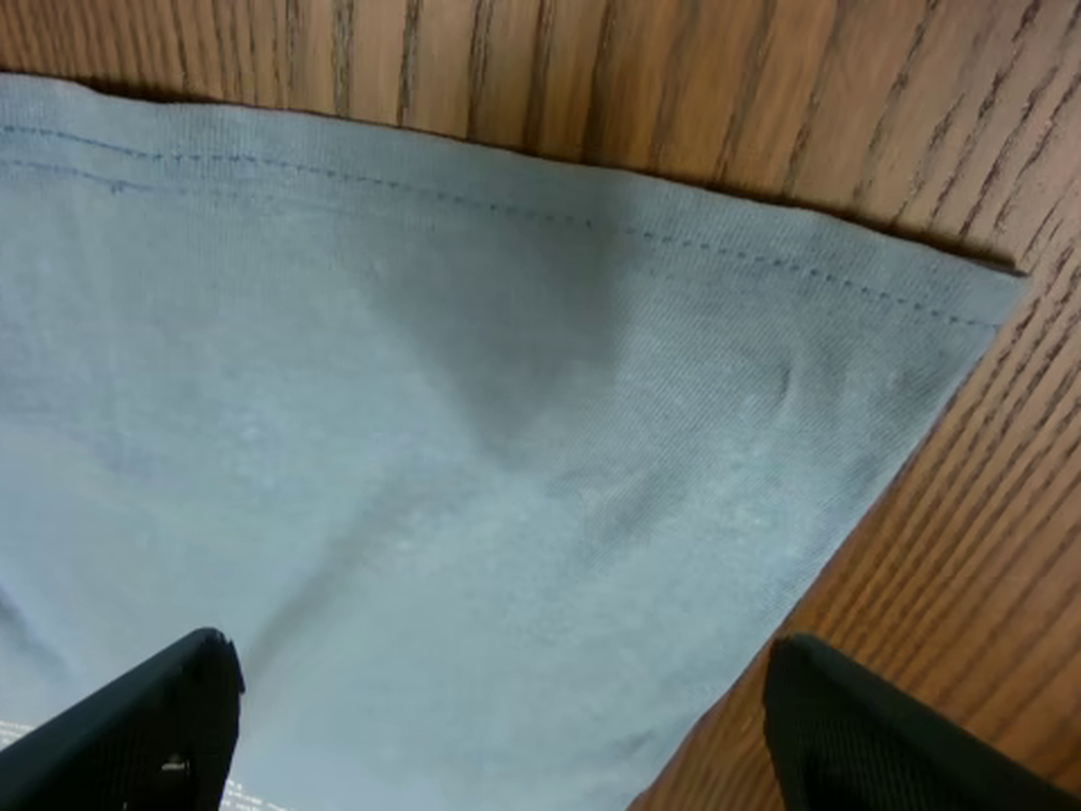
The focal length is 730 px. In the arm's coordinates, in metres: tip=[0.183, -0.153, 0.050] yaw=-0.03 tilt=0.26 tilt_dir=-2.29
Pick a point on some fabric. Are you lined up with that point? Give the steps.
Fabric: pixel (449, 413)
Going straight down, the gripper lands at: (553, 402)
Error right in the image ≈ -0.022 m
Error up in the image ≈ -0.006 m
Image right, in the arm's axes = (cos(yaw), sin(yaw)) = (cos(-0.03), sin(-0.03)) = (1.000, -0.030)
Image up, in the arm's axes = (-sin(yaw), cos(yaw)) = (0.030, 1.000)
Move = error right · image right + error up · image up = -0.022 · (1.000, -0.030) + (-0.006) · (0.030, 1.000) = (-0.022, -0.005) m
Goal = tip + move = (0.183, -0.153) + (-0.022, -0.005) = (0.161, -0.158) m
Length of the move = √((-0.022)² + (-0.005)²) = 0.023 m
Lined up (within 0.02 m)? 0.023 ≥ 0.02, so no
